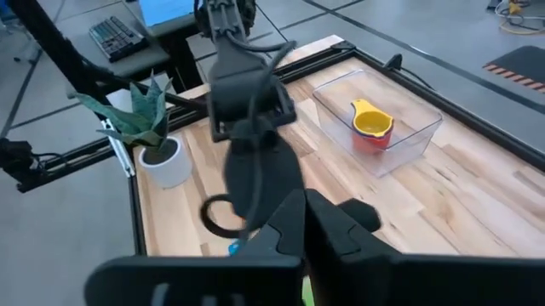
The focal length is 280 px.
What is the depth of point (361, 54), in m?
0.88
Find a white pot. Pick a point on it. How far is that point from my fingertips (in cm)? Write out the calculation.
Where the fingertips would meet: pixel (302, 201), depth ~ 10.9 cm
White pot: pixel (169, 172), depth ~ 59.9 cm
Ahead = object depth - fingertip depth = 59.9 - 10.9 = 49.0 cm
Right of the fingertips ~ -24.1 cm
Down from the fingertips ~ 2.2 cm
Distance = sqrt(ahead**2 + right**2 + down**2) = sqrt(49.0**2 + (-24.1)**2 + 2.2**2) = 54.7 cm
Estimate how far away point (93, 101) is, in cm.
50.6
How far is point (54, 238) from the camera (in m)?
1.67
